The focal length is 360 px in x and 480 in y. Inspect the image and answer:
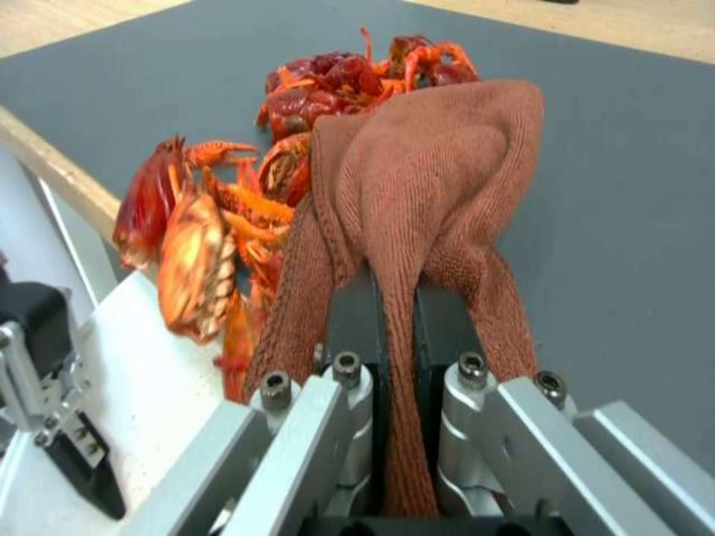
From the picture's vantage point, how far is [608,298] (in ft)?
0.512

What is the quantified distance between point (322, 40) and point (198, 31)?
5.43 inches

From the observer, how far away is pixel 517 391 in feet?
0.247

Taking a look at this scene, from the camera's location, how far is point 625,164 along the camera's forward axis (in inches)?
8.73

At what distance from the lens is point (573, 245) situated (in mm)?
176

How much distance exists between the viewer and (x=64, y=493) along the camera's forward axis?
225 millimetres

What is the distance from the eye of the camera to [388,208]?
5.14 inches

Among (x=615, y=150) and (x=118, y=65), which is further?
(x=118, y=65)

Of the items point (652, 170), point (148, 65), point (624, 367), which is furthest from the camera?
point (148, 65)

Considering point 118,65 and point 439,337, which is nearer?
point 439,337

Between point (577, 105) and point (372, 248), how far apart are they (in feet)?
0.774

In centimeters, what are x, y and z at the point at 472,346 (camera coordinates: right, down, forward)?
(3.0, 1.5, 9.5)

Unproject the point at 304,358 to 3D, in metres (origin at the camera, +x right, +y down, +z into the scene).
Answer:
(-0.019, 0.023, 0.127)

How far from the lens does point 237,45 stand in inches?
14.03

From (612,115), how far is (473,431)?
266mm

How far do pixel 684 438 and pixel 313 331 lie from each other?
0.127 meters

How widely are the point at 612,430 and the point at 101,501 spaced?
27.8cm

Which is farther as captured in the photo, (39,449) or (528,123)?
(39,449)

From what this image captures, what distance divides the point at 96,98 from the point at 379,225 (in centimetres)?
28.3

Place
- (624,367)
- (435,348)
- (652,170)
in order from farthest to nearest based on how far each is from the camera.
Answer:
1. (652,170)
2. (624,367)
3. (435,348)

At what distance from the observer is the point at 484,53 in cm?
34.2

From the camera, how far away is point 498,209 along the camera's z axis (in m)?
0.141

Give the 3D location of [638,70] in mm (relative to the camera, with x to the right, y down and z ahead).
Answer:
(249, -132, 319)
